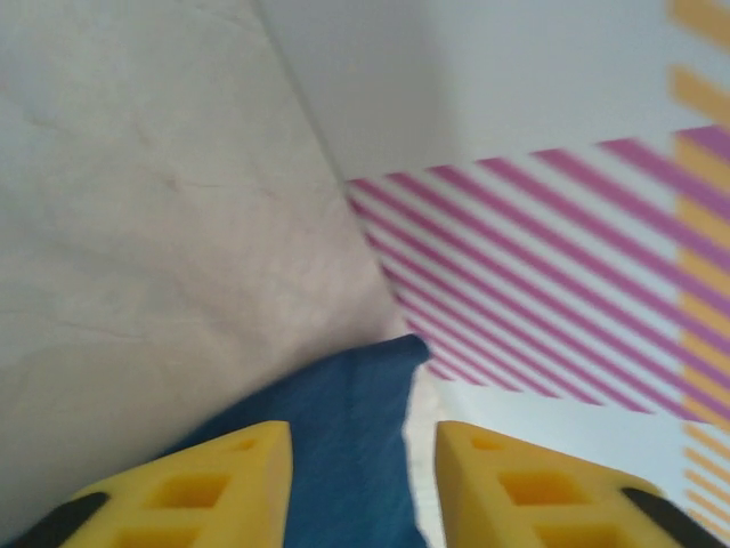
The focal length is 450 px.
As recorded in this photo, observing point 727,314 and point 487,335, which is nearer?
point 727,314

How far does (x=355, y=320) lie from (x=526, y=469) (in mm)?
67

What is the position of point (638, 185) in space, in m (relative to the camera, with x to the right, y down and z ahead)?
(0.054, -0.017, 0.085)

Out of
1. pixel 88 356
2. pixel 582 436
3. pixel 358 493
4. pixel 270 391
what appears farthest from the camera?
pixel 582 436

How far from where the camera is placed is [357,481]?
0.124 m

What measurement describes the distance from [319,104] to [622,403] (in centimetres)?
11.8

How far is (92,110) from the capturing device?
0.242 ft

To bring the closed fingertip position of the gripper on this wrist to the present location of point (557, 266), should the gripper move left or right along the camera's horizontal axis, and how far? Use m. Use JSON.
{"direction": "right", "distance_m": 0.047}

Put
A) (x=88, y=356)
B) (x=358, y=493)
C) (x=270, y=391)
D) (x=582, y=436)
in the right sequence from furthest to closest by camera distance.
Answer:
1. (x=582, y=436)
2. (x=358, y=493)
3. (x=270, y=391)
4. (x=88, y=356)

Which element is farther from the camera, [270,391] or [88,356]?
[270,391]

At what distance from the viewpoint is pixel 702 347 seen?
4.03 inches

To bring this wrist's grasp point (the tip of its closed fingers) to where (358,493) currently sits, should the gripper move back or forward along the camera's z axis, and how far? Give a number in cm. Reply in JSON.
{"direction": "forward", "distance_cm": 3.2}

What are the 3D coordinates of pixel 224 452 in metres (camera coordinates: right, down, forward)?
(-0.023, 0.030, 0.076)

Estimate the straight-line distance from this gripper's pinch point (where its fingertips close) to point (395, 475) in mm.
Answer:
53

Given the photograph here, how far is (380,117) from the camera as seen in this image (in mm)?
103

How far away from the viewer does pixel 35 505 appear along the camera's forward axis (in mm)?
70

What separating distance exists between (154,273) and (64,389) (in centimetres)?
2.4

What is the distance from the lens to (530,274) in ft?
0.371

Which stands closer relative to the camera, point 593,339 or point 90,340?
point 90,340

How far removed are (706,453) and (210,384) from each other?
0.447ft

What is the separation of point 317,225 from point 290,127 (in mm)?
25

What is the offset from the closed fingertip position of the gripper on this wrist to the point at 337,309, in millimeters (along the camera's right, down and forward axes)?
(-7, -26, 30)

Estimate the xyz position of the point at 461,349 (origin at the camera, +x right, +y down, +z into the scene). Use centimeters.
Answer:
(3.4, 2.5, 14.9)

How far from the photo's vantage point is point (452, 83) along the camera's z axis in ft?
0.295

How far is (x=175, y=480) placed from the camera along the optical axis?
69 millimetres

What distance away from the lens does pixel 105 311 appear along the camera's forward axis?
7.6cm

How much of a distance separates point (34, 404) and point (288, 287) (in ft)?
0.179
